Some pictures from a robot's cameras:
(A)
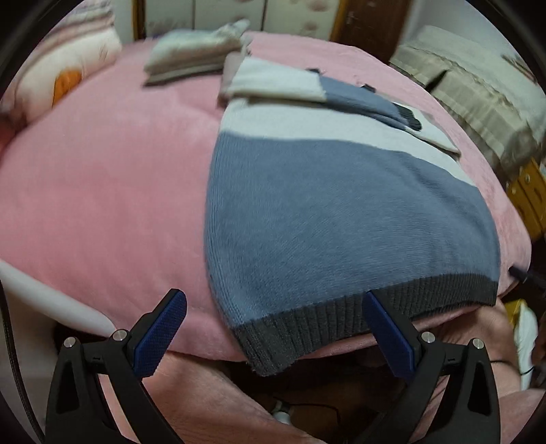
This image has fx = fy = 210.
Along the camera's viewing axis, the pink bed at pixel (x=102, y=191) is 168 mm out.
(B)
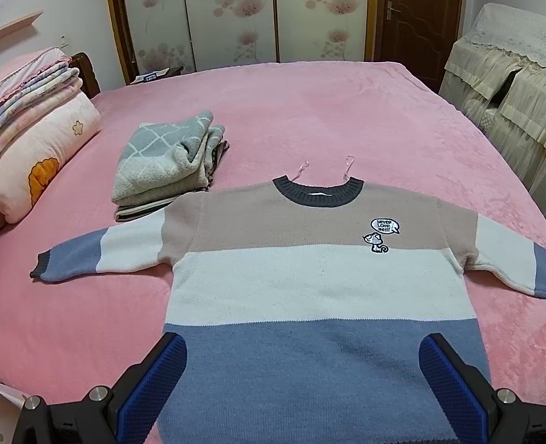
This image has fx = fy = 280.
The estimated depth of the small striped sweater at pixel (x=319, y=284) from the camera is 375 mm.
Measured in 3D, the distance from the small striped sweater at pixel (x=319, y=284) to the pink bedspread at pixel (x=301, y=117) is 581 mm.
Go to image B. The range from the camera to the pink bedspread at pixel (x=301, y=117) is 793 mm.
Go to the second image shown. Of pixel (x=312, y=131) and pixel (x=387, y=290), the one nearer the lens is pixel (x=387, y=290).
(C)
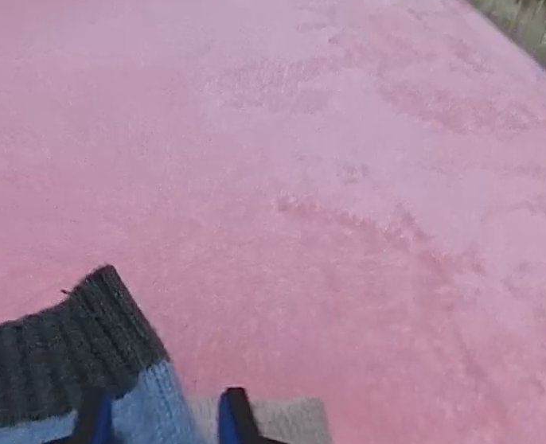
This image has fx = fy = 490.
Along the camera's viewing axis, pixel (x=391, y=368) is 160 mm out.
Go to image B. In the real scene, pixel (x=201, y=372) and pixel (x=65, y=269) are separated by 383 mm, point to point.
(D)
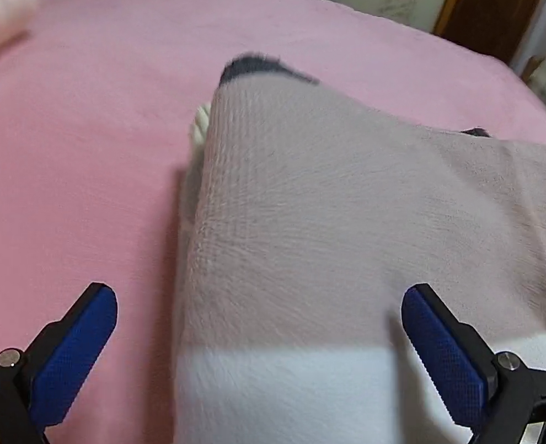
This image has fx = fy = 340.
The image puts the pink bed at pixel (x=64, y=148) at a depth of 308 mm.
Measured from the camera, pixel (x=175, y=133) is 360 mm away.
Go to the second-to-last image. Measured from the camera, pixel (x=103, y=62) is 303 mm away.
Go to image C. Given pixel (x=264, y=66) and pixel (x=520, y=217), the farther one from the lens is pixel (x=264, y=66).
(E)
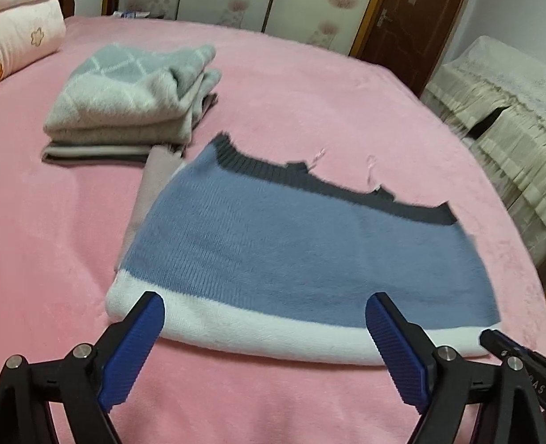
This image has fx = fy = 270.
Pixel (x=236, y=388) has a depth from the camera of 179 mm.
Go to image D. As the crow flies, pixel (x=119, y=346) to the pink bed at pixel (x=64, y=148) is 230 mm.
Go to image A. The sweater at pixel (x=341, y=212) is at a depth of 178 mm.
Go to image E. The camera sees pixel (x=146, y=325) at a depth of 89 mm.
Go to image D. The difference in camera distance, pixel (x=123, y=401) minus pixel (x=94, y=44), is -311 mm.
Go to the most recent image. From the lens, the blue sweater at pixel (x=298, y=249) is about 267 mm away.
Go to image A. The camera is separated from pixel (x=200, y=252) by 151 mm.
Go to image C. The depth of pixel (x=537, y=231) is 222 mm.
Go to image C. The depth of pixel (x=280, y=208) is 210 mm.
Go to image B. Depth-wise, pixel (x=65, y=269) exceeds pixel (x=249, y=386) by 162 mm.
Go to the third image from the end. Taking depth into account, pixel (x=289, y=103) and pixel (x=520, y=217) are 140 mm apart.
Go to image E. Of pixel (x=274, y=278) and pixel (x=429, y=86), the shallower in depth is pixel (x=274, y=278).
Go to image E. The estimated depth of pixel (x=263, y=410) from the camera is 172 mm.
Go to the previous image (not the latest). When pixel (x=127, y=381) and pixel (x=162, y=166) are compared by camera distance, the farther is pixel (x=162, y=166).
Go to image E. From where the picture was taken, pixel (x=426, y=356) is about 65 mm away.
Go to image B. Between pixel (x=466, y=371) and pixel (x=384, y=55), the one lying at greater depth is pixel (x=384, y=55).
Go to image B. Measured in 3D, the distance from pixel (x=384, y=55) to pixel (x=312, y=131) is 2457 mm.
